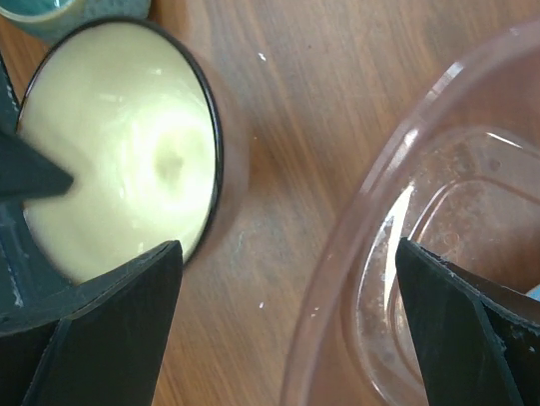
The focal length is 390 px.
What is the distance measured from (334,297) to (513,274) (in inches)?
8.38

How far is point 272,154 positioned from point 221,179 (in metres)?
0.177

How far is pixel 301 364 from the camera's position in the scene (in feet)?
0.601

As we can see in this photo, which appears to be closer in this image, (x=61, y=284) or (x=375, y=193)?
(x=375, y=193)

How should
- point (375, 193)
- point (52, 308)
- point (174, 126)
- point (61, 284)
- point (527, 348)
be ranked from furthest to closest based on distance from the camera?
1. point (61, 284)
2. point (174, 126)
3. point (375, 193)
4. point (52, 308)
5. point (527, 348)

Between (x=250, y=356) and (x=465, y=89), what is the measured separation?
0.291m

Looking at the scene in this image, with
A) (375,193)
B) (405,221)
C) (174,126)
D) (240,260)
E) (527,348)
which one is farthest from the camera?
(240,260)

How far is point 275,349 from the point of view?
0.352m

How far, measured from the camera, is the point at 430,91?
157 mm

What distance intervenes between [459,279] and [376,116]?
237mm

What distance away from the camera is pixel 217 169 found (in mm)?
158

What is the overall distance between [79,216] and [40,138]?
0.046 metres

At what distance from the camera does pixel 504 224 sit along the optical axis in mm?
304

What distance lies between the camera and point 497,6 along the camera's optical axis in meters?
0.287

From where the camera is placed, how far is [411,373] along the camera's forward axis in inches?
13.08

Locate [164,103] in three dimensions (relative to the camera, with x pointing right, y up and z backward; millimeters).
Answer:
(-57, 54, -215)

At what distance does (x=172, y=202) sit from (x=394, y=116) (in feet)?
0.623

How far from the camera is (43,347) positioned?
0.228 feet

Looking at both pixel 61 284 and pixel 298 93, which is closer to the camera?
pixel 298 93

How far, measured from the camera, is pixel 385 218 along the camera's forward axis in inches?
12.65

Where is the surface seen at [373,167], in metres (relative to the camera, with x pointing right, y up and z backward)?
(0.045, 0.015, -0.166)

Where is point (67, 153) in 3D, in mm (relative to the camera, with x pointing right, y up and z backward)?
(-112, 27, -222)

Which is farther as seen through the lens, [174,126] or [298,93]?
[298,93]
